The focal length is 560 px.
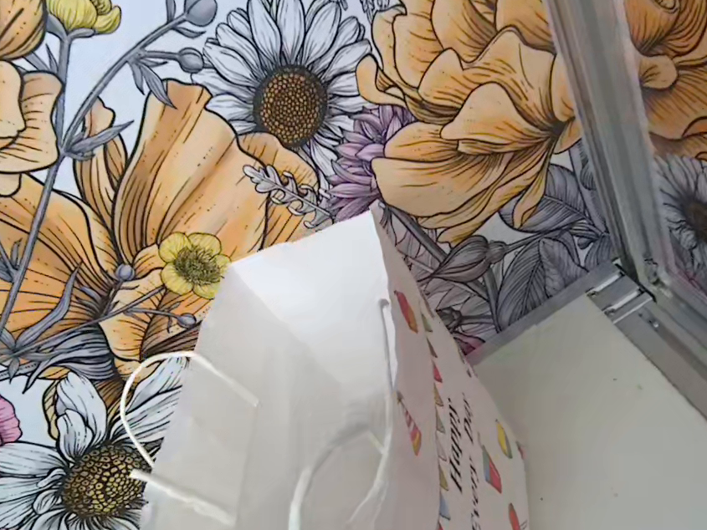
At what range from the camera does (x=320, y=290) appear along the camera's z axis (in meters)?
0.374

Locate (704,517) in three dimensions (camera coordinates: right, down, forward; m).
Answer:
(0.246, 0.166, 0.374)

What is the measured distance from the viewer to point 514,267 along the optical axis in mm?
566

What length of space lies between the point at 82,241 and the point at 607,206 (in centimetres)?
46.6

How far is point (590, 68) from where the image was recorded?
452mm

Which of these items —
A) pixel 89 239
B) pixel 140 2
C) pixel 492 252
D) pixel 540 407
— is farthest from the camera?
pixel 492 252

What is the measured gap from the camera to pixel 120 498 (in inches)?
22.47

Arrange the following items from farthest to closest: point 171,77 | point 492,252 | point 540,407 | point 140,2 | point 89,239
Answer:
point 492,252, point 540,407, point 89,239, point 171,77, point 140,2

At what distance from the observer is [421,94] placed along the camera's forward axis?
0.454m

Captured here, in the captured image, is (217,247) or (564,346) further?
(564,346)

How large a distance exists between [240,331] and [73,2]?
21.5 centimetres

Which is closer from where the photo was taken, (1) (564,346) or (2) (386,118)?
(2) (386,118)

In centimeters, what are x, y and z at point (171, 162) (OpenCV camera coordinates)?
(-13.4, -6.7, 42.8)

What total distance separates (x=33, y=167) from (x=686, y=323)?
21.38 inches

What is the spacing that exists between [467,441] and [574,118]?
0.309 m

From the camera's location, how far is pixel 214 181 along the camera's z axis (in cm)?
44.2

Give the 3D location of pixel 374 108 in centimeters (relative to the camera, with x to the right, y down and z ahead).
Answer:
(1.6, -10.8, 45.0)

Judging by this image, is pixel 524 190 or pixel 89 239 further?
pixel 524 190

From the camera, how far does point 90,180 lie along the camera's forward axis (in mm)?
419

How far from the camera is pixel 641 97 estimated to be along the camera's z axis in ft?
1.500

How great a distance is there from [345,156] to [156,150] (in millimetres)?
142

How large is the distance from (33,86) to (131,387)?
24.8cm

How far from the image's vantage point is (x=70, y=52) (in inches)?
15.00
